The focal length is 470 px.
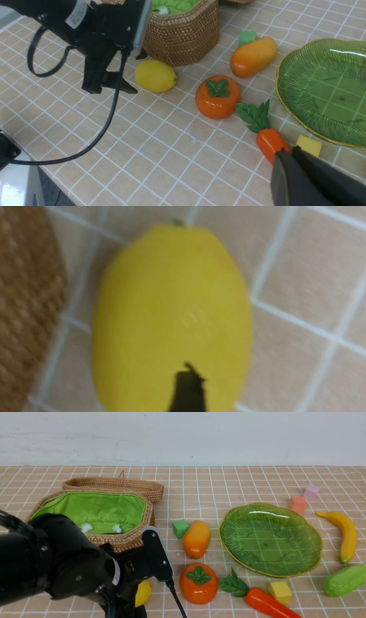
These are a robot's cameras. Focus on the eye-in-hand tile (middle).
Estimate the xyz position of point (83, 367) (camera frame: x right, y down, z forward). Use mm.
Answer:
(-49, 29, 230)

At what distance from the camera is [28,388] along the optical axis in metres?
0.222

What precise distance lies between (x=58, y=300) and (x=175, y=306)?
0.076 meters

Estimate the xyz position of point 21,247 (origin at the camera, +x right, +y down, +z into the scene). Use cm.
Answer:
(-6.4, -2.4, 18.0)

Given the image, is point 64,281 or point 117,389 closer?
point 117,389

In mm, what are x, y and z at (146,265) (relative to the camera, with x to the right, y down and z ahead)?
(-13, -16, 170)

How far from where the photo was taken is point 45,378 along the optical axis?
235 millimetres

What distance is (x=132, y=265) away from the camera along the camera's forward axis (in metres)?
0.173

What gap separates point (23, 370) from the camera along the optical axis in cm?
20.5

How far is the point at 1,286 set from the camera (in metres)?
0.165

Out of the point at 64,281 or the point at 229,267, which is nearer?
the point at 229,267

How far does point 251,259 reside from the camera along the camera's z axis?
20.9 cm

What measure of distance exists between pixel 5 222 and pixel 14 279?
22 mm

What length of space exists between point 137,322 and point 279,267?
74 millimetres

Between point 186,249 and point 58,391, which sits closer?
point 186,249

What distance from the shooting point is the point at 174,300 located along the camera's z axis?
0.167 m

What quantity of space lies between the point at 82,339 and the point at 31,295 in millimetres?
47

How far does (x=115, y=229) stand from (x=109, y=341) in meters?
0.069

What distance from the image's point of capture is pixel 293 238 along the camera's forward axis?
204 millimetres

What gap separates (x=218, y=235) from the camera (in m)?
0.210

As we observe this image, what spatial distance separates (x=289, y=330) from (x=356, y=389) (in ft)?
0.119
